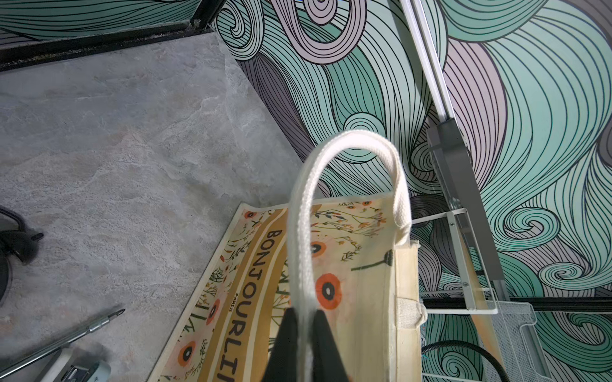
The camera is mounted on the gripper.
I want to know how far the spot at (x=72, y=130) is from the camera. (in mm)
279 millimeters

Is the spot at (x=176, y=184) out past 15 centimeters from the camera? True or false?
true

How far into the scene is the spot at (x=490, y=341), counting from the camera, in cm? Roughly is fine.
39 centimeters

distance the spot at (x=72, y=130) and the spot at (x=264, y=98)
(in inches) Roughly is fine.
17 inches

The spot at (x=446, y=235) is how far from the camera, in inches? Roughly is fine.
28 inches

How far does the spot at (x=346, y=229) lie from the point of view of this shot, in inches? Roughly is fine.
10 inches

